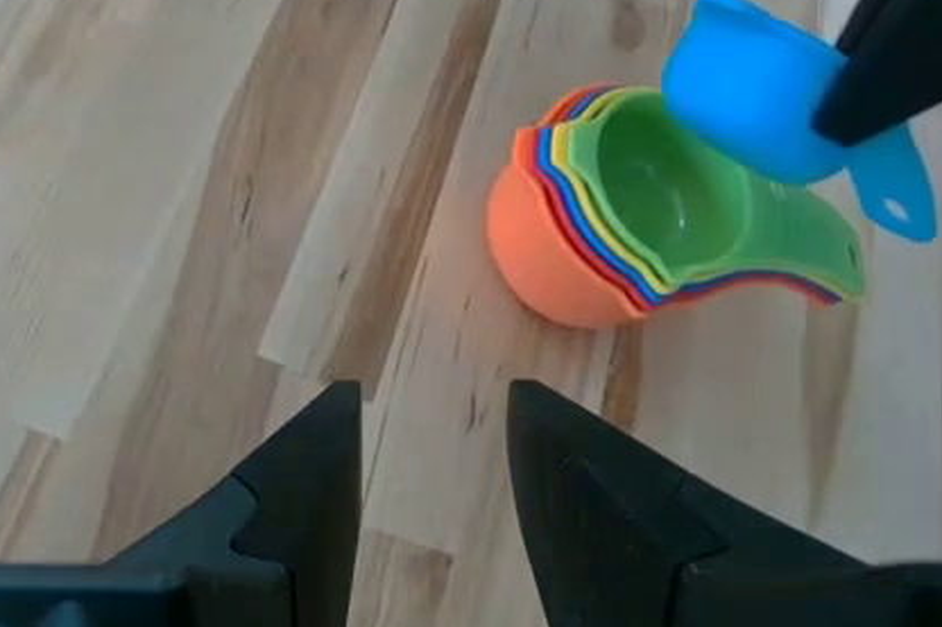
Query: I'm teleoperating. How do I nudge the gripper in its own frame to get to the blue cup?
Result: Seen from the gripper's frame, the fingertips reach the blue cup by moving 8.4 centimetres right, 4.5 centimetres up and 9.5 centimetres forward.
